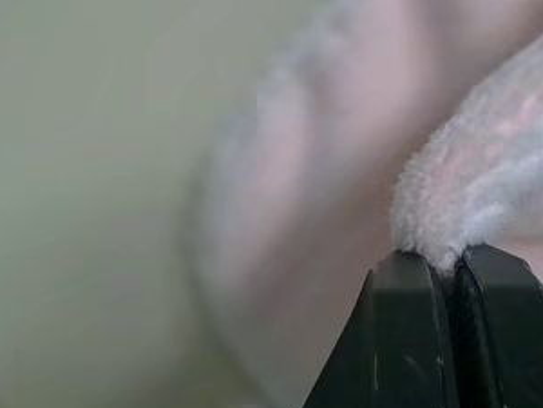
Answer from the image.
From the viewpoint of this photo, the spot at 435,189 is 94 mm away.
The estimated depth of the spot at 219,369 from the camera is 180 mm.
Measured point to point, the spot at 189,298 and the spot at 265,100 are 58 mm apart.
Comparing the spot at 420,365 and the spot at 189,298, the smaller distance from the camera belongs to the spot at 420,365.
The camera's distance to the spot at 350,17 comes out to 202 mm.
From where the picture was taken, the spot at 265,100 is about 203 mm away.
